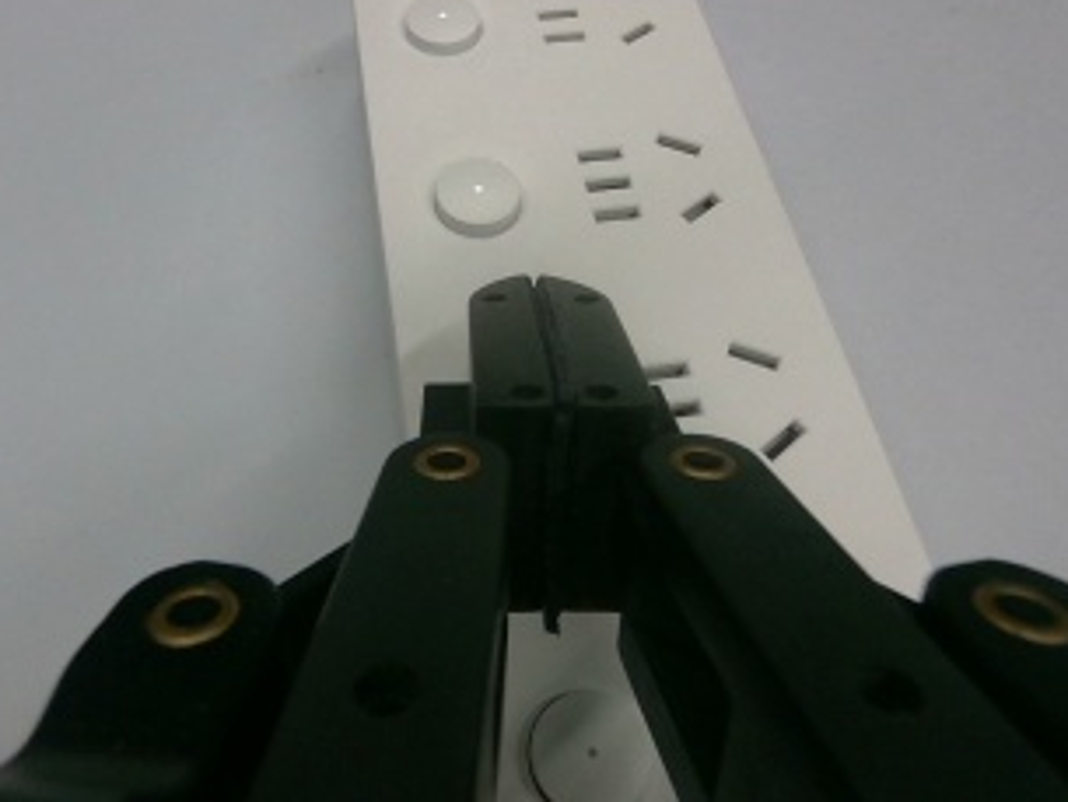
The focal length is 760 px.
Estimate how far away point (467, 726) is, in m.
0.048
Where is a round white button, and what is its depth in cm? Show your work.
Pixel: (477, 190)
Edge pixels: (435, 197), (519, 197)
Apparent size = 519 - 435 = 84 px
Actual size ≈ 1.4 cm
Distance = focal length · actual size / apparent size = 760 · 1.4 / 84 = 12.7 cm
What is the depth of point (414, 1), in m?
0.151
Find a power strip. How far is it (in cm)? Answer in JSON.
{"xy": [569, 162], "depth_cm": 13.5}
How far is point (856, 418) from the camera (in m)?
0.113
